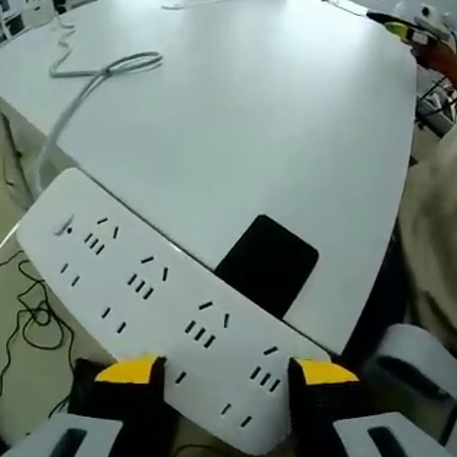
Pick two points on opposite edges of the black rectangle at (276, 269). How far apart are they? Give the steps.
Real size ≈ 4.9 cm
Edge pixels: (237, 242), (301, 287)
Size in pixels = √((301 − 237)² + (287 − 242)²) = 78 px
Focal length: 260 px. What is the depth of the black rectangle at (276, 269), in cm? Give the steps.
Distance from the camera = focal length × real size / size in pixels = 260 × 4.9 / 78 = 16.3 cm
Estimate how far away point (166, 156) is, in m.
0.19
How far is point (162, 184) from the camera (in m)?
0.18
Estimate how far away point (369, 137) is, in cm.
22.9
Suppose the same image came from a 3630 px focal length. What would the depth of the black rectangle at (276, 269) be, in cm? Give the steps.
Distance from the camera = focal length × real size / size in pixels = 3630 × 4.9 / 78 = 228.0 cm
